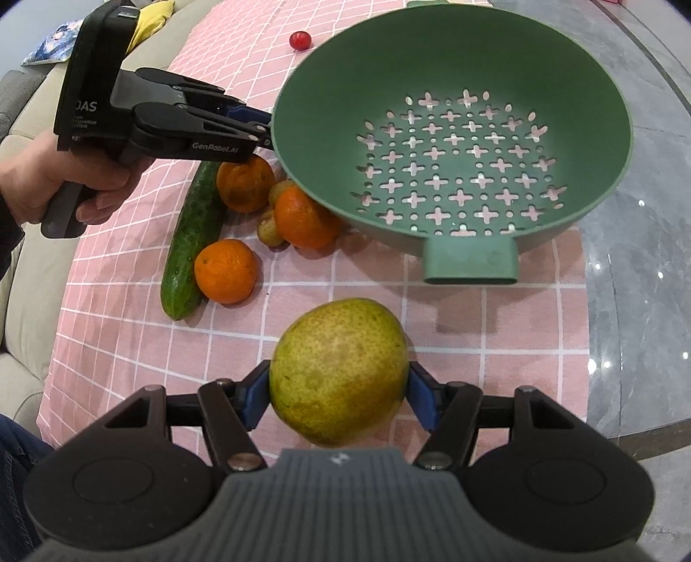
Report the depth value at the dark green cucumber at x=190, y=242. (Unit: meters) 0.228 m
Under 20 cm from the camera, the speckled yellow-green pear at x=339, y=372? yes
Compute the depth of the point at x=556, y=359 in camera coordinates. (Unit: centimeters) 14.9 cm
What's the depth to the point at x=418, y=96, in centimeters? 22.2 cm
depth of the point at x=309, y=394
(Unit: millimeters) 108 mm
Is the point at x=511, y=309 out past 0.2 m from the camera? no
